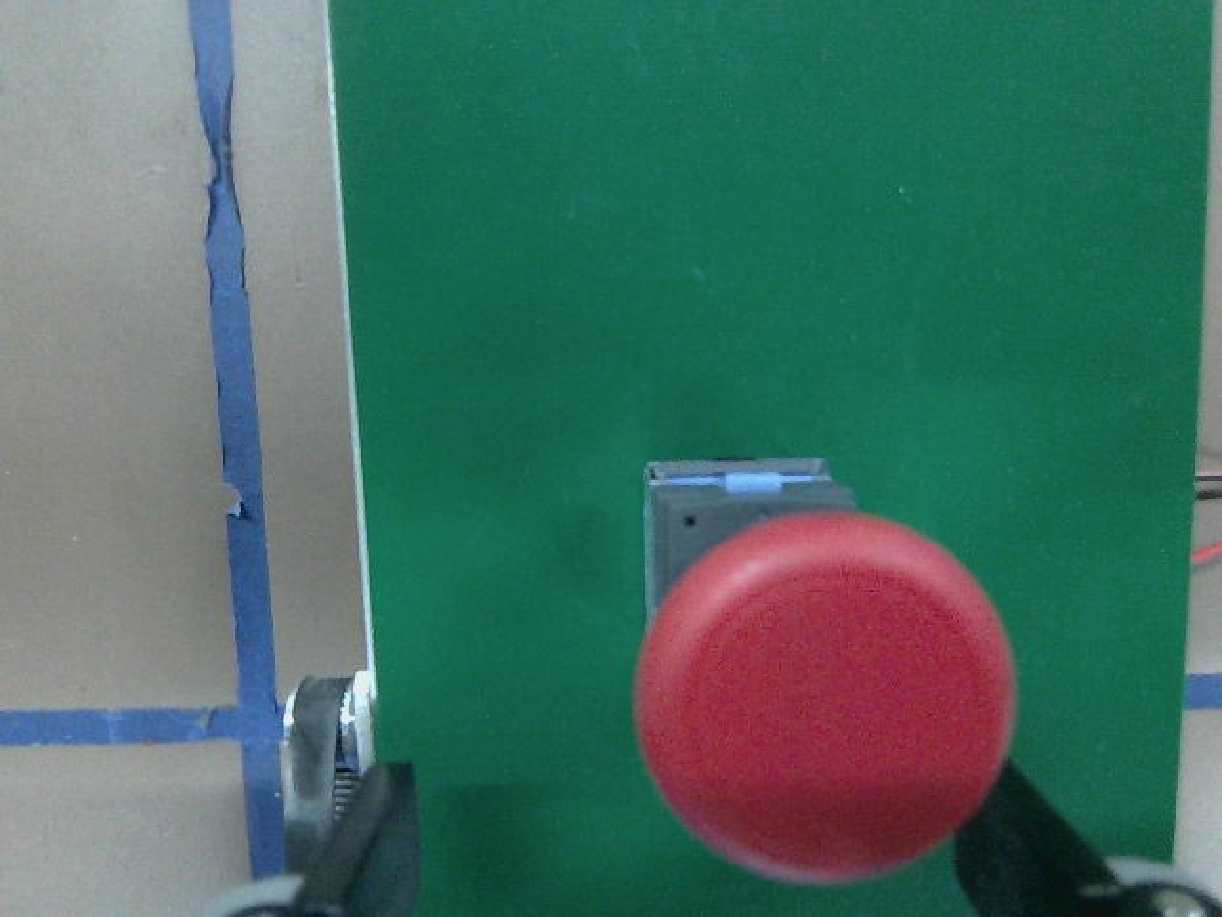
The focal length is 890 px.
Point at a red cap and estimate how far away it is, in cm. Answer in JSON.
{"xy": [823, 700], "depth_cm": 10.0}
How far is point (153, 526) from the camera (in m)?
0.23
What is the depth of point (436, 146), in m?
0.15
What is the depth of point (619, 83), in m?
0.15
